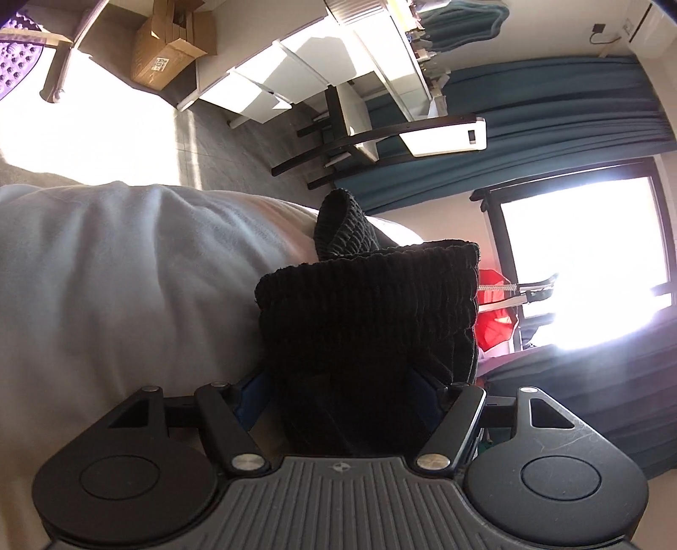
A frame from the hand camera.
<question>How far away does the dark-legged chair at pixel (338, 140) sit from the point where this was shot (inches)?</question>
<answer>It's 48.0 in away.</answer>
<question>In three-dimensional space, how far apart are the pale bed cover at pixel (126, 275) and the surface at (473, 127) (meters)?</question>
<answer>Approximately 1.305 m.</answer>
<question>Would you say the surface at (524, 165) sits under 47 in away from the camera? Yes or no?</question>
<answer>No.</answer>
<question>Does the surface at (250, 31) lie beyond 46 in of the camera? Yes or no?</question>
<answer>No.</answer>
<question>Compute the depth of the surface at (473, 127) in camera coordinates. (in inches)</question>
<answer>It's about 41.6 in away.</answer>
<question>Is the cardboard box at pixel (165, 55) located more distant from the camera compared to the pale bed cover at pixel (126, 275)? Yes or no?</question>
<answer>Yes.</answer>
